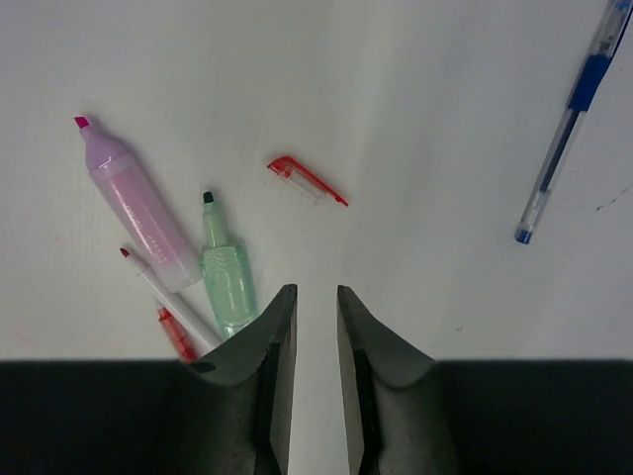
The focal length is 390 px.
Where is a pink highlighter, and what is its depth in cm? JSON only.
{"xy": [115, 172], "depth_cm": 19.6}
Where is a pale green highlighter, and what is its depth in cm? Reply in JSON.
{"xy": [225, 266], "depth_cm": 22.1}
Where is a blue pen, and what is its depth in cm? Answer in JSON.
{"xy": [614, 24], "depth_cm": 21.0}
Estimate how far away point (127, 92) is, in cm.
19.4
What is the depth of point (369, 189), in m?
0.23
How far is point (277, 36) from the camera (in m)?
0.19
